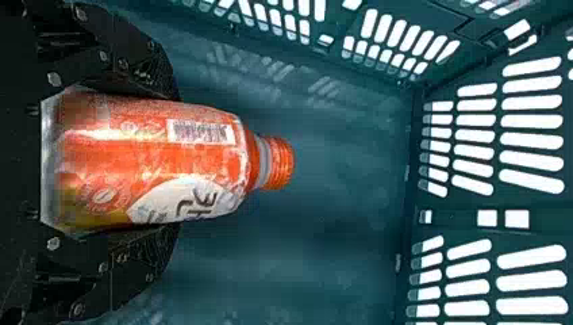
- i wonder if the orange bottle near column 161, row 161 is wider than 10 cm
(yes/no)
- no
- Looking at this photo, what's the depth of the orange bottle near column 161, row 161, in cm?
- 14 cm
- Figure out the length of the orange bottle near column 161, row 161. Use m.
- 0.13 m
